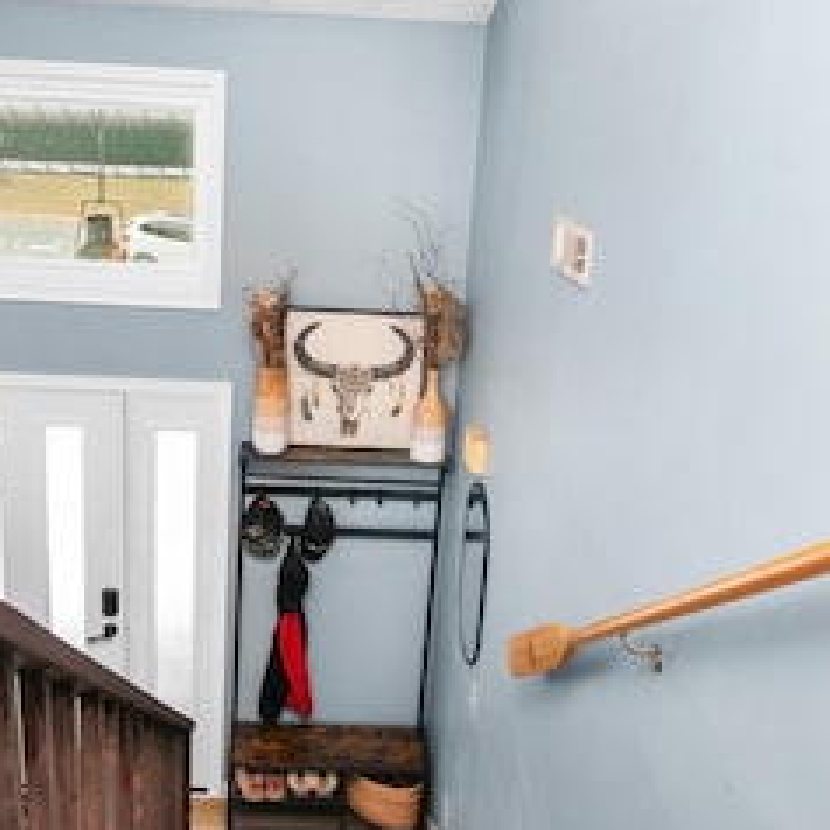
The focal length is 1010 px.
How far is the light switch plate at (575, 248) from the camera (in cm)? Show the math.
Endpoints: (572, 219), (572, 283)
True size ≈ 16.3 cm
Apparent size = 283 − 219 = 64 px
Depth = focal length × true size ÷ apparent size = 1010 × 16.3 ÷ 64 = 257.2 cm
